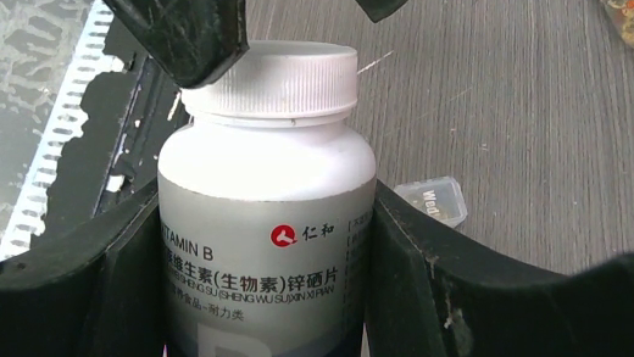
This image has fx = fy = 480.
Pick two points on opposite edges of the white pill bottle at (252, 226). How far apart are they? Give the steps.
Real size ≈ 4.4 cm
Opposite edges: (162, 226), (367, 226)
Apparent size = 367 − 162 = 205 px
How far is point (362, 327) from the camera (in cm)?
11.7
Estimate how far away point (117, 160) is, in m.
0.36
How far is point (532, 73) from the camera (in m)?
0.33
